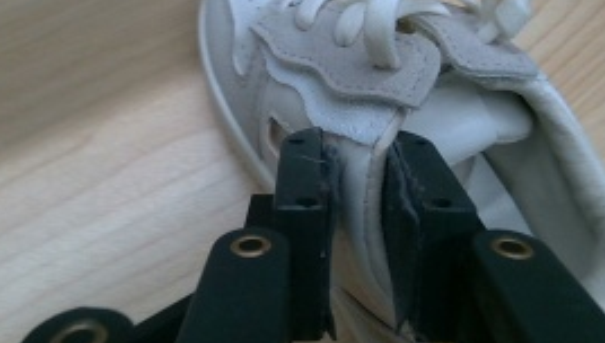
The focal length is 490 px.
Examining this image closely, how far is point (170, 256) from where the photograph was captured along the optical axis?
15.2cm

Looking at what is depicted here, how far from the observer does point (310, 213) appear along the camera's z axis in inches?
3.06

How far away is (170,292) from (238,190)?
0.037 m

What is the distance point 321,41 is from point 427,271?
5.6 centimetres

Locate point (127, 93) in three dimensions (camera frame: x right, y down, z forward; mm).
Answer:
(-62, -28, 171)

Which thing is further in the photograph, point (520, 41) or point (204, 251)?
point (520, 41)

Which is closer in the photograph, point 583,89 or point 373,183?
point 373,183

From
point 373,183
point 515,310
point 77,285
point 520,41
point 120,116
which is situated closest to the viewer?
point 515,310

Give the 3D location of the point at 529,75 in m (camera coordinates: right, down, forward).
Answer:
(0.044, -0.018, 0.093)

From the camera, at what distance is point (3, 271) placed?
0.484ft

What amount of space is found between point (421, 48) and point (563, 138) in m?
0.034

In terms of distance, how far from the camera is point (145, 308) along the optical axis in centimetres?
14.6

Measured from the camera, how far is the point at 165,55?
178 mm

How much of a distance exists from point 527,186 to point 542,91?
3.5 centimetres

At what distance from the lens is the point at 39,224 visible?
0.502ft

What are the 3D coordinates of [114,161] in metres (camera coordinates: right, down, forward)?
(-0.062, -0.003, 0.162)

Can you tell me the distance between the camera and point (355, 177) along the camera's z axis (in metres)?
0.095

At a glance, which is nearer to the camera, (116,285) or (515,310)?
(515,310)

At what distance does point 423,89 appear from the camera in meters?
0.093

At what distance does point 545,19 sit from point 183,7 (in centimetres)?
14.6

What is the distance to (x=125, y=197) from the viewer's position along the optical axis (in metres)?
0.158

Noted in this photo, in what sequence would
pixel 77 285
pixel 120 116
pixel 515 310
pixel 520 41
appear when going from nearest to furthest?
1. pixel 515 310
2. pixel 77 285
3. pixel 120 116
4. pixel 520 41
